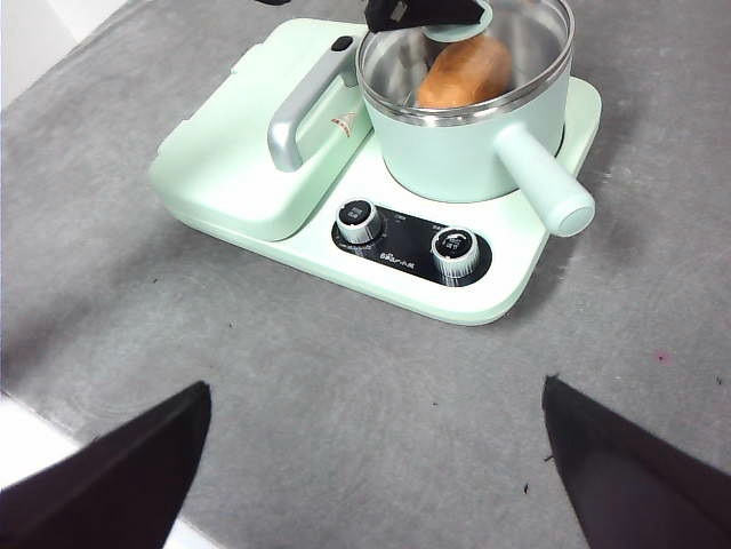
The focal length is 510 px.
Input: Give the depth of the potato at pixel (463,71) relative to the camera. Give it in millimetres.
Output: roughly 369 millimetres
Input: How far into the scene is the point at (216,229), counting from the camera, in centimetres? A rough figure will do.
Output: roughly 46 centimetres
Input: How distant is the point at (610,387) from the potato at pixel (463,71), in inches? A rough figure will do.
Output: roughly 10 inches
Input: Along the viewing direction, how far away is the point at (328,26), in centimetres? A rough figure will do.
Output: roughly 53 centimetres
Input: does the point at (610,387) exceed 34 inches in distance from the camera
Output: no
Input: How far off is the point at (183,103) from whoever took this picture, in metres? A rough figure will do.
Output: roughly 0.68 metres
